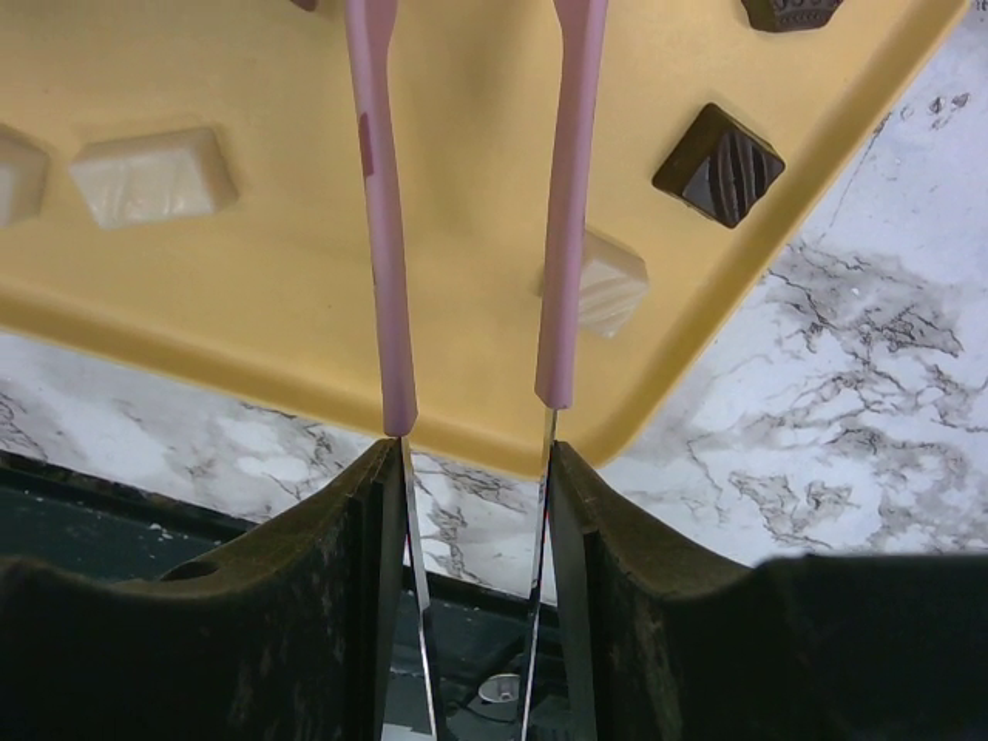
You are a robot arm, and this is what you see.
[INFO] distance camera to the block @ 156,178: 16 centimeters
[INFO] finger-to-yellow tray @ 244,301 gap: 10 centimeters
[INFO] tool tip to the chocolate @ 721,169 along axis: 7 centimeters
